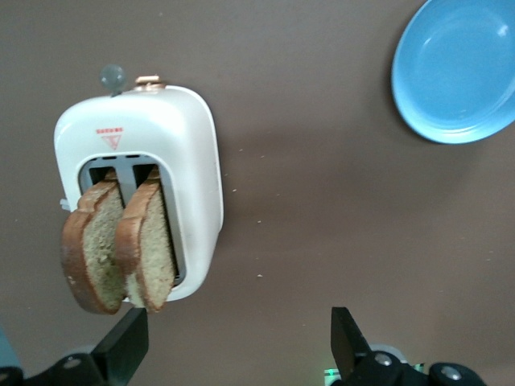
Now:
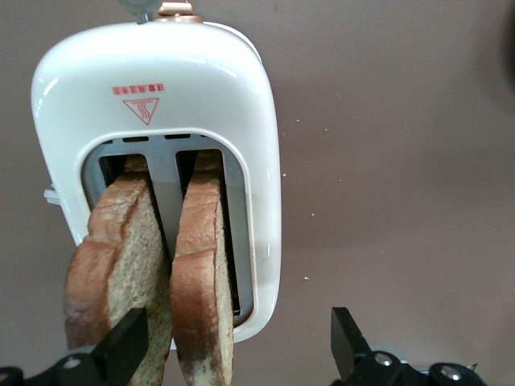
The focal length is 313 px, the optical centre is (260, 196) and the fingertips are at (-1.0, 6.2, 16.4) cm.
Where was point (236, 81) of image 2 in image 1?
[164, 125]
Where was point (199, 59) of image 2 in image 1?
[142, 114]
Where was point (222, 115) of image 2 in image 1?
[156, 144]
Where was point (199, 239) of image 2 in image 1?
[136, 211]
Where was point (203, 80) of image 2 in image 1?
[145, 125]
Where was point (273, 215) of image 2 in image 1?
[194, 205]
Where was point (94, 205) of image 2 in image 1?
[83, 195]
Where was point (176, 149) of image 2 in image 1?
[132, 163]
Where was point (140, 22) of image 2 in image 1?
[112, 96]
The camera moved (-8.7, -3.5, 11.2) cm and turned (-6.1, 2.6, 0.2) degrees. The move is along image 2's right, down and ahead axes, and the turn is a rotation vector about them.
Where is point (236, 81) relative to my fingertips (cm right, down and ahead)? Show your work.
Match in image 1: (164, 125)
Lens distortion: small
With the camera's turn undone = (164, 125) rotated by (6.1, -2.6, -0.2) degrees = (145, 88)
Disparity in x = 145 − 236 = -91 px
Pixels from centre = 145 − 260 = -115 px
Depth = (focal length × move right − pixels from centre × move ahead) / disparity = (313 × (-8.7) − (-115) × 11.2) / (-91) = (-2723.1 − (-1288)) / (-91) = -1435.1 / (-91) = 15.8 cm
Right of the camera = (x − centre x) × depth / focal length = (236 − 260) × 15.8 / 313 = -1.2 cm
Down from the camera = (y − centre y) × depth / focal length = (81 − 196) × 15.8 / 313 = -5.8 cm
Offset = (right, down, depth) − fingertips = (-1.2, -5.8, 15.8) − (-1.0, 6.2, 16.4) = (-0.2, -12.0, -0.6) cm
Would the fingertips close on that exact spot? no
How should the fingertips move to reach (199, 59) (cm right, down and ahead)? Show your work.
Match in image 1: (142, 114)
Lens distortion: small
With the camera's turn undone = (142, 114) rotated by (6.1, -2.6, -0.2) degrees = (121, 76)
Disparity in x = 121 − 199 = -78 px
Pixels from centre = 121 − 260 = -139 px
Depth = (focal length × move right − pixels from centre × move ahead) / disparity = (313 × (-8.7) − (-139) × 11.2) / (-78) = (-2723.1 − (-1556.8)) / (-78) = -1166.3 / (-78) = 15.0 cm
Right of the camera = (x − centre x) × depth / focal length = (199 − 260) × 15.0 / 313 = -2.9 cm
Down from the camera = (y − centre y) × depth / focal length = (59 − 196) × 15.0 / 313 = -6.6 cm
Offset = (right, down, depth) − fingertips = (-2.9, -6.6, 15.0) − (-1.0, 6.2, 16.4) = (-1.9, -12.8, -1.4) cm
Would the fingertips close on that exact spot? no
